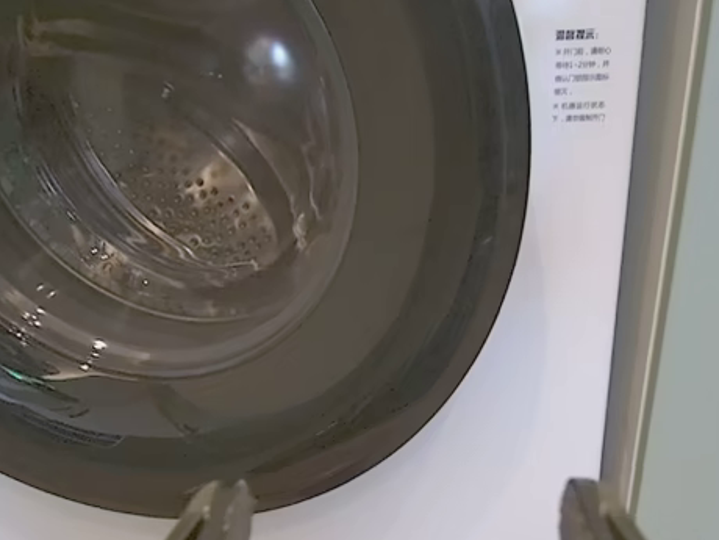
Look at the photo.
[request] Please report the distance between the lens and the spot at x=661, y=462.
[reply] Somewhere near 21.8 inches.
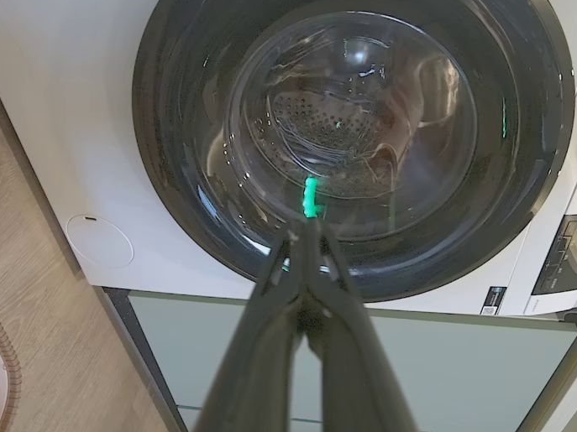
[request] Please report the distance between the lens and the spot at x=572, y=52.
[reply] Somewhere near 14.5 inches.
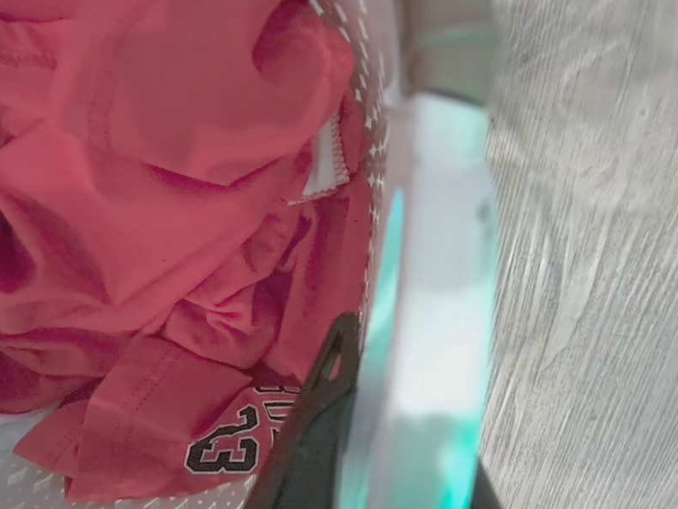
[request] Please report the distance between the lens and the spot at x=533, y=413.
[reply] Somewhere near 9.7 inches.
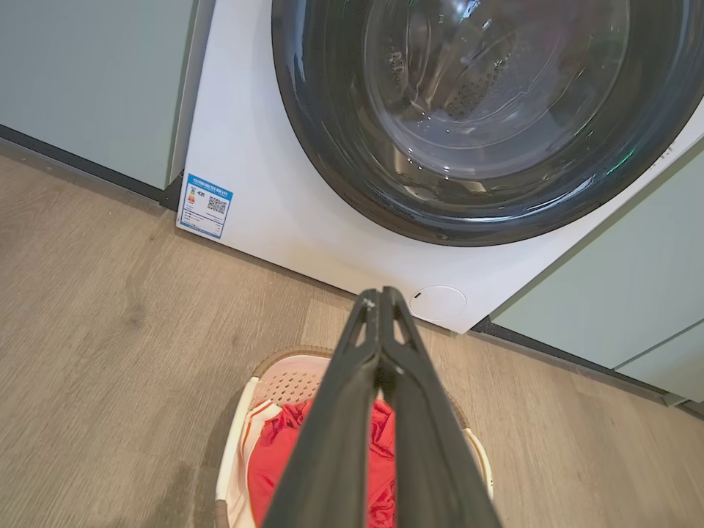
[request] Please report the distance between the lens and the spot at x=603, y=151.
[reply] Somewhere near 16.9 inches.
